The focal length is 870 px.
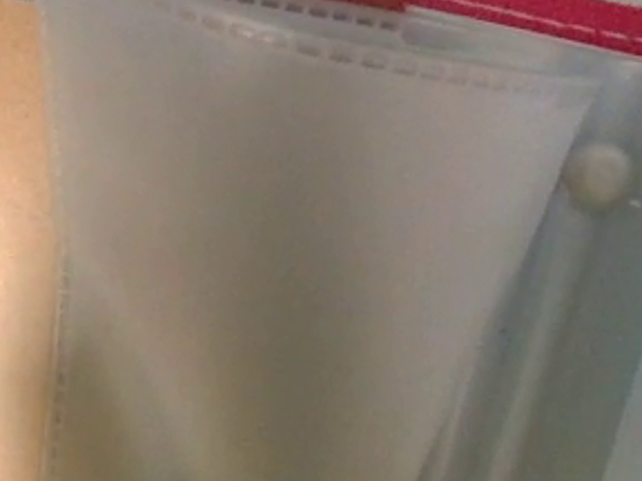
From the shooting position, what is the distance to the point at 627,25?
0.273 ft

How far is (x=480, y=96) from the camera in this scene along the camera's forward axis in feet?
0.27

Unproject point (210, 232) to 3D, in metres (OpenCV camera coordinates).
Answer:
(-0.011, -0.001, 0.083)

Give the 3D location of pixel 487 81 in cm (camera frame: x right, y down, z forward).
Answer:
(1.5, -1.5, 8.1)

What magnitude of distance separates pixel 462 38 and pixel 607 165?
18mm

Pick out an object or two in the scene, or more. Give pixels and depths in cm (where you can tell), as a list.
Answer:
- clear sleeve [264, 239]
- small pale stud [598, 172]: 8.4 cm

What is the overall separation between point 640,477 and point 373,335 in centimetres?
3.3

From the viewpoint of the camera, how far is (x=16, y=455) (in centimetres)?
9.0

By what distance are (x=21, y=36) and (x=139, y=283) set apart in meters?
0.03

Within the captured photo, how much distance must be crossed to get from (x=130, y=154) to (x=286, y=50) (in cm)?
1.8

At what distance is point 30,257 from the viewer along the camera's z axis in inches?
3.32

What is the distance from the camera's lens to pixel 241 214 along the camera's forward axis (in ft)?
0.27

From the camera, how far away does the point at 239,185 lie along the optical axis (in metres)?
0.08

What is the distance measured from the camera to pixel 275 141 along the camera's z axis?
8.1 cm

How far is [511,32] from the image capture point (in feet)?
0.27
